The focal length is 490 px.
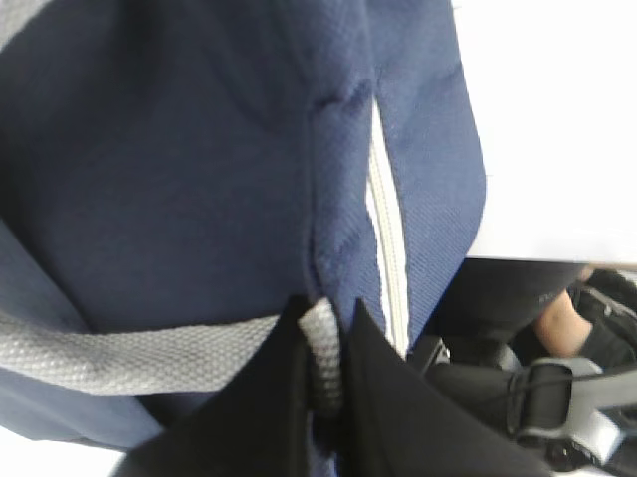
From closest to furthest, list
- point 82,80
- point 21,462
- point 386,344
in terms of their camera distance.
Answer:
point 386,344, point 82,80, point 21,462

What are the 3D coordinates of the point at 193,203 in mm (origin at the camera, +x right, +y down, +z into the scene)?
(-32, -5, 127)

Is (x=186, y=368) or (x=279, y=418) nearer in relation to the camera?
(x=279, y=418)

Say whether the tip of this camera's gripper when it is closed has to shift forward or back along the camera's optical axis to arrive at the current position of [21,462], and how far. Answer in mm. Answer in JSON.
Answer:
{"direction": "forward", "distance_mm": 95}

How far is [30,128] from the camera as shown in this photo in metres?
0.133

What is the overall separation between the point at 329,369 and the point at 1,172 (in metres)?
0.104

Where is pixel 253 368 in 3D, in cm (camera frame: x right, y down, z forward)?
(-1.1, 2.5, 8.4)

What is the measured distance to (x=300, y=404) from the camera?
7.6 cm

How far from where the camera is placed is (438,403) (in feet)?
0.246

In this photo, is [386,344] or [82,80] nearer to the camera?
[386,344]

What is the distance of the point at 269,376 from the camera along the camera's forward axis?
0.265 feet

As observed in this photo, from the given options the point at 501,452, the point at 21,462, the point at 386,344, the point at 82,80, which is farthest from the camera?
the point at 21,462

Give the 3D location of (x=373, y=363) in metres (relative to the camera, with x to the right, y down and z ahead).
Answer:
(0.010, 0.025, 0.086)

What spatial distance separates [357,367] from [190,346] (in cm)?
5.6

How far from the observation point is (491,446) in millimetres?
62

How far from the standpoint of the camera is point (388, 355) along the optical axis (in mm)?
89

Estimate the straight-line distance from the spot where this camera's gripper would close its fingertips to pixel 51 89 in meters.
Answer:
0.101

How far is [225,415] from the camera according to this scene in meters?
0.068

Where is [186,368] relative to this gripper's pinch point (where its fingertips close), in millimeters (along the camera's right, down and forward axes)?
(-35, 5, 2)

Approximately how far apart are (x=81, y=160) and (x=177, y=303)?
0.151ft

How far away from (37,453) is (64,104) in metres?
0.169

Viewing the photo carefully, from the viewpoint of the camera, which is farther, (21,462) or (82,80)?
(21,462)

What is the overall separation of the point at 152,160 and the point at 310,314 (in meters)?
0.061

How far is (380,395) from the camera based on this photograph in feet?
0.249

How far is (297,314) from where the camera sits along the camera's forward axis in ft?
0.343
